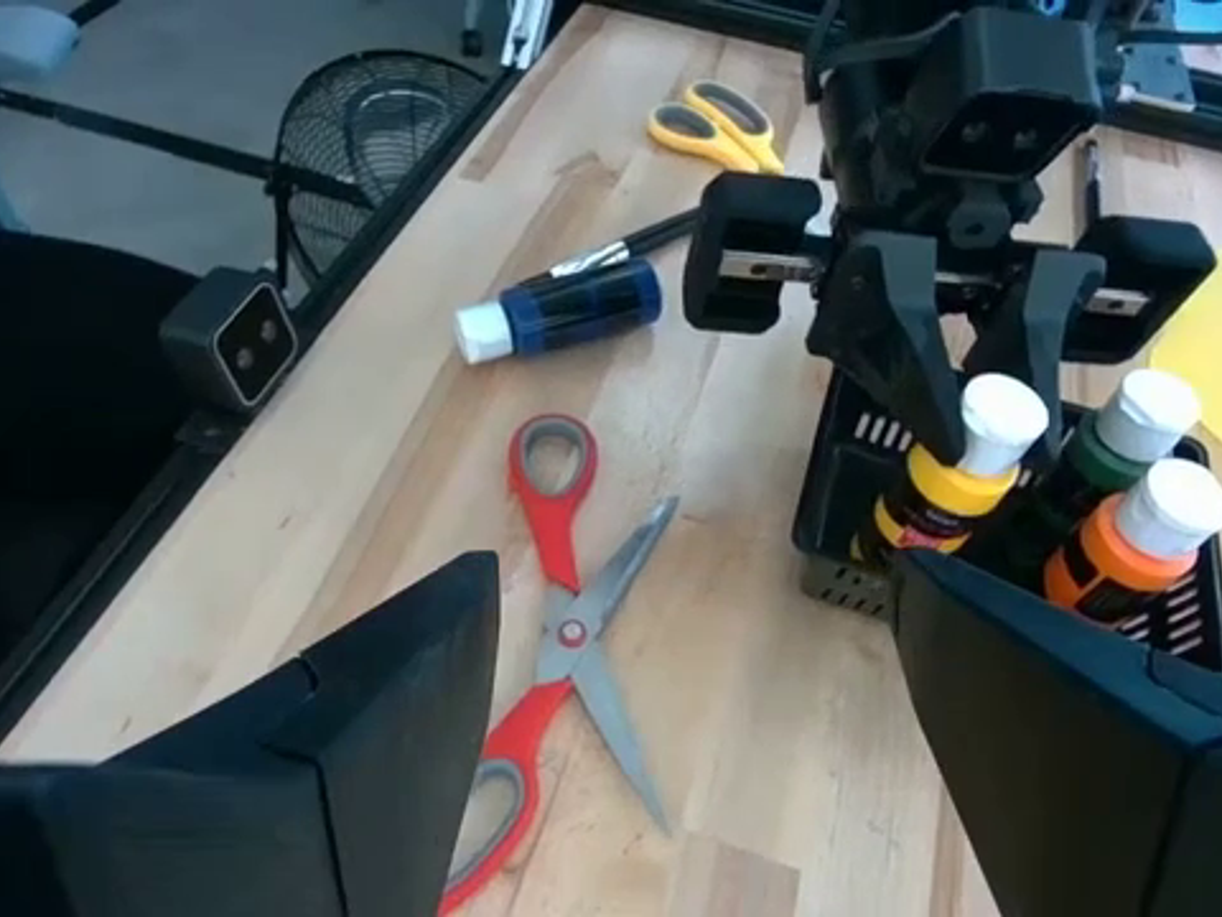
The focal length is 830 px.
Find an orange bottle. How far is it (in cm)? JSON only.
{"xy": [1126, 556], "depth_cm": 27.4}
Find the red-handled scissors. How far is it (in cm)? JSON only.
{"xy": [571, 666], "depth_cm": 31.0}
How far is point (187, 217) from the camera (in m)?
1.707
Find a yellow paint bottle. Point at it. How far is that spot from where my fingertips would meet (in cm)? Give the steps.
Where the fingertips would meet: at (715, 597), depth ≈ 10.9 cm
Yellow paint bottle: at (943, 497), depth ≈ 27.5 cm
Ahead = object depth - fingertip depth = 27.5 - 10.9 = 16.6 cm
Right of the fingertips ≈ 9.2 cm
Down from the fingertips ≈ -0.4 cm
Distance = √(ahead² + right² + down²) = √(16.6² + 9.2² + (-0.4)²) = 19.0 cm
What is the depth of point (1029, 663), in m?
0.081
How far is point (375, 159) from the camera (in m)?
1.201
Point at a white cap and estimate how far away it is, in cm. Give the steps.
Position in the image: (1177, 508)
Edges: (1137, 548), (1211, 474)
Size in the image = √((1211 - 1137)² + (548 - 474)²) = 105 px
Actual size ≈ 3.2 cm
Depth = focal length · actual size / size in the image = 830 · 3.2 / 105 = 25.3 cm
